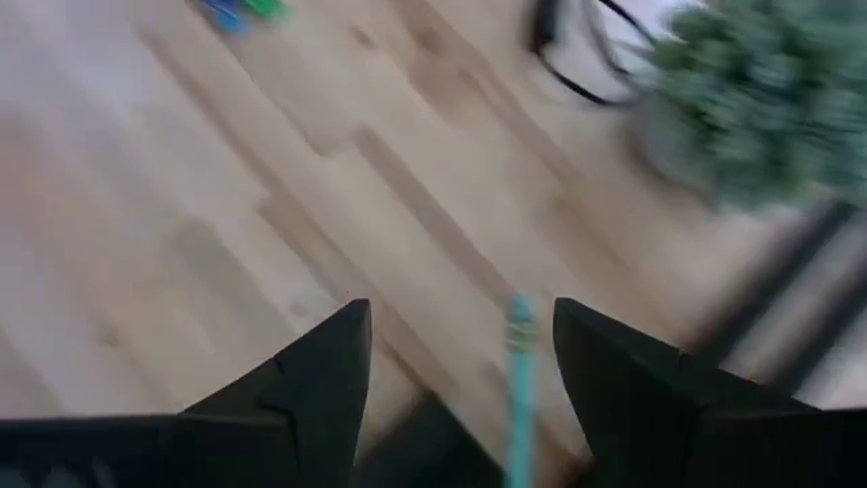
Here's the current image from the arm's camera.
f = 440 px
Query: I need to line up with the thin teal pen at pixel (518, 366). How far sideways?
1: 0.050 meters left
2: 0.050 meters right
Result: 2
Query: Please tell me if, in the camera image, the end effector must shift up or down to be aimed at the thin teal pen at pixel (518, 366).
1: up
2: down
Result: 2
